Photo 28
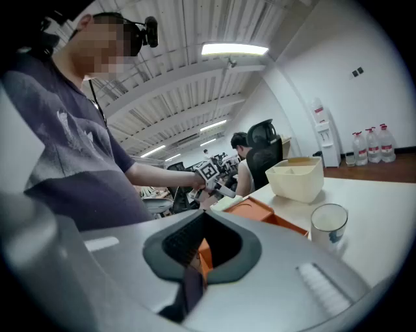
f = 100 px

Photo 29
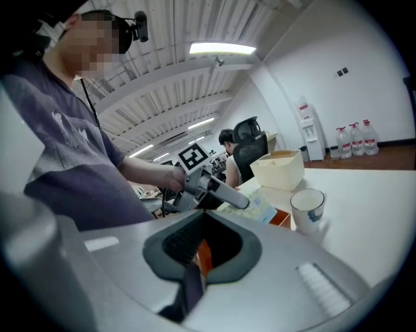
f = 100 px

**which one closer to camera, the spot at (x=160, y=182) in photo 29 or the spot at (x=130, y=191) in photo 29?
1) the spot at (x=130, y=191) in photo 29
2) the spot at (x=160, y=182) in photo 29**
1

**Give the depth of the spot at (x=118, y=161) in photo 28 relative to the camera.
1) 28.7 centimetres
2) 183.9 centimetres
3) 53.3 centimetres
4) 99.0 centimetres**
1

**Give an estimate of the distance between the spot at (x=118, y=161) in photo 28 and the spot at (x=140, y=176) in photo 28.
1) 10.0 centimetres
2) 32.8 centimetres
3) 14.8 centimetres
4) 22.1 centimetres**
1

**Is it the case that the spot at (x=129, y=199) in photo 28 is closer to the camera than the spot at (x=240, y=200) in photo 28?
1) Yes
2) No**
1

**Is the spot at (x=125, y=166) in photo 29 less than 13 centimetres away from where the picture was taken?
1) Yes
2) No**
2

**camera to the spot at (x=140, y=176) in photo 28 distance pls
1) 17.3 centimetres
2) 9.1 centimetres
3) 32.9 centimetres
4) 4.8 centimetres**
3

